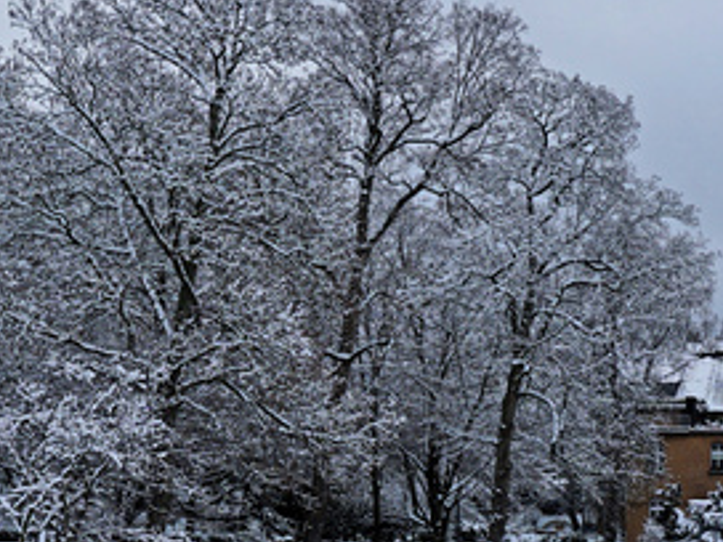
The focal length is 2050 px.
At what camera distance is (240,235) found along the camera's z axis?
124 ft

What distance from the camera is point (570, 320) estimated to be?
4741 centimetres

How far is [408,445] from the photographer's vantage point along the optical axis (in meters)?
47.5

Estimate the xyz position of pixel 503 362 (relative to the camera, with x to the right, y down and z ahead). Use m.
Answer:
(3.27, 2.08, 46.97)

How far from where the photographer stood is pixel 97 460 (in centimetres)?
3444

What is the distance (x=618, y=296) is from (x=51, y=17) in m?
15.3

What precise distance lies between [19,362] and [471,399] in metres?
13.9

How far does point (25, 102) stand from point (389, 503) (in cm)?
3026

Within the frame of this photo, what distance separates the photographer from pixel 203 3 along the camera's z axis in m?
39.4

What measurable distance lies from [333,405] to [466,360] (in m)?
8.94

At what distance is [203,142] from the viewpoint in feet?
126

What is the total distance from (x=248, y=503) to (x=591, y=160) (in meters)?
12.4

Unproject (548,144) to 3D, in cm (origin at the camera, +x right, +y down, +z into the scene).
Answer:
(423, -283, 4621)

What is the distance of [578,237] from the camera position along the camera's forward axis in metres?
45.9

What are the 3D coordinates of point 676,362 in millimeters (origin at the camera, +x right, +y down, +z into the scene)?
(8982, 2604, 58295)

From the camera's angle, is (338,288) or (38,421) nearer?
(38,421)

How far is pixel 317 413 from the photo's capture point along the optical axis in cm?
3744

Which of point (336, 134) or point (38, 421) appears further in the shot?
point (336, 134)

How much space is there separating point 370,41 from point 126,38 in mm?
5571

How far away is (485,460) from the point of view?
170 feet
